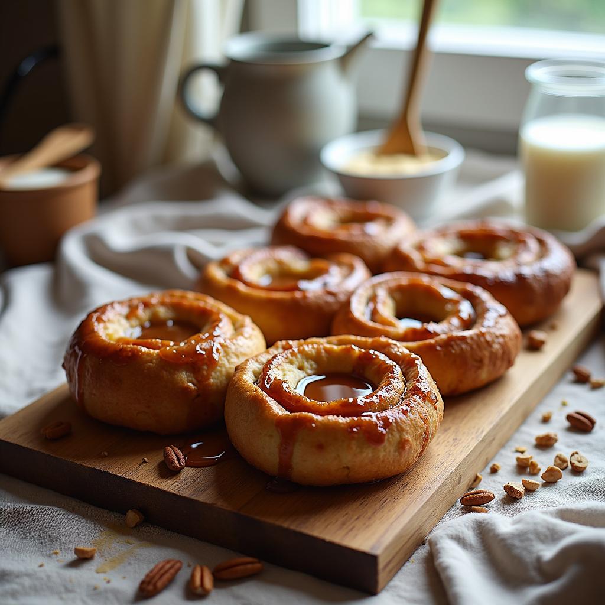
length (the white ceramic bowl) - 4 inches
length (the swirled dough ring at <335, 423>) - 4 inches
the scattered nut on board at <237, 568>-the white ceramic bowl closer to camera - the scattered nut on board
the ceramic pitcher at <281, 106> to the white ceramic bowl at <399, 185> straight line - 4 inches
